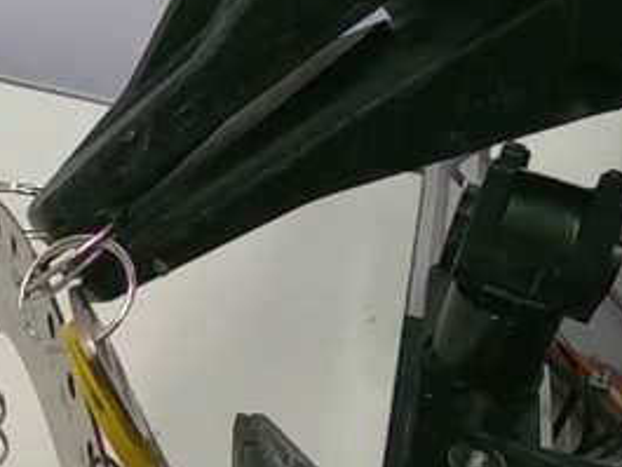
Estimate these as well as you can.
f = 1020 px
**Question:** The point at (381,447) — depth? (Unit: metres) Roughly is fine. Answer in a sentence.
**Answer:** The camera is separated from the point at (381,447) by 0.56 m.

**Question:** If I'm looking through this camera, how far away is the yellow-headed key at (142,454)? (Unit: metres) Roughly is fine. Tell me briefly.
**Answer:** The depth of the yellow-headed key at (142,454) is 0.14 m.

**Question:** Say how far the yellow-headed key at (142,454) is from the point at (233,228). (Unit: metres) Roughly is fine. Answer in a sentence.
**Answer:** Taking depth into account, the yellow-headed key at (142,454) and the point at (233,228) are 0.04 m apart.

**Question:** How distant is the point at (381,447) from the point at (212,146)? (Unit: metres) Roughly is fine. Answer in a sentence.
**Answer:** The real-world distance between the point at (212,146) and the point at (381,447) is approximately 0.43 m.

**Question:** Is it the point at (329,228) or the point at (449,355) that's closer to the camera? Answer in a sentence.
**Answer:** Depth-wise, of the point at (329,228) and the point at (449,355), the nearer is the point at (449,355).

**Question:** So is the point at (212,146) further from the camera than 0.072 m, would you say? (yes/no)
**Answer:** yes

